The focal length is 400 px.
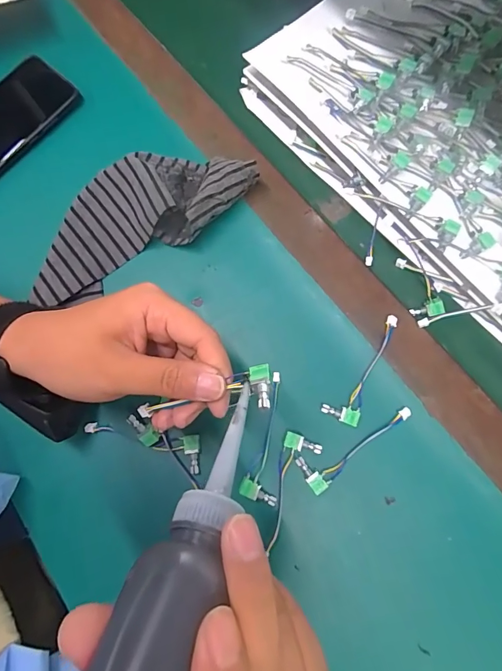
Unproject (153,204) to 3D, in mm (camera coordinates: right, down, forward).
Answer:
(-85, -113, 335)

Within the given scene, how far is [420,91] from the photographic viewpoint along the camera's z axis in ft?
1.078

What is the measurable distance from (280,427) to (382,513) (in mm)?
96

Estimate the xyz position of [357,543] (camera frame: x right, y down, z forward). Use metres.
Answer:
(0.076, 0.149, 0.306)

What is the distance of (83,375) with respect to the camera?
227mm

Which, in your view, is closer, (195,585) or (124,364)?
(195,585)

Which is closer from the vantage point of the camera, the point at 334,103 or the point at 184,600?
the point at 184,600

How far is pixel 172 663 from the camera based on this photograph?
0.138 m

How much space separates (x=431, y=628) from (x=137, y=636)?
24.0 centimetres

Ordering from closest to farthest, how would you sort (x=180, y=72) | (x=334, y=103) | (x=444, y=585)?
1. (x=444, y=585)
2. (x=334, y=103)
3. (x=180, y=72)

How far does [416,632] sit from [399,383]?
16.8 cm

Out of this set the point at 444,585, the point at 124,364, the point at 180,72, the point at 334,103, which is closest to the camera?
the point at 124,364

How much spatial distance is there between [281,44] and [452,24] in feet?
0.499

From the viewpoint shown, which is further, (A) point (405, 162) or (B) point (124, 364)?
(A) point (405, 162)

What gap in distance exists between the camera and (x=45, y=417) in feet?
0.922

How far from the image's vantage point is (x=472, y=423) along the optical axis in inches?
12.46

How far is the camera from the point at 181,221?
365mm

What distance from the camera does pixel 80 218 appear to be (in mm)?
358

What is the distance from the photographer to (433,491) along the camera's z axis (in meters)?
0.307

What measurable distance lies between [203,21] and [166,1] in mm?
49

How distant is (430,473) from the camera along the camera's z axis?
30.9cm

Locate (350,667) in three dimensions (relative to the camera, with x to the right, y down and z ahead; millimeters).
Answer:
(69, 231, 299)

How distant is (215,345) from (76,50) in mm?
381
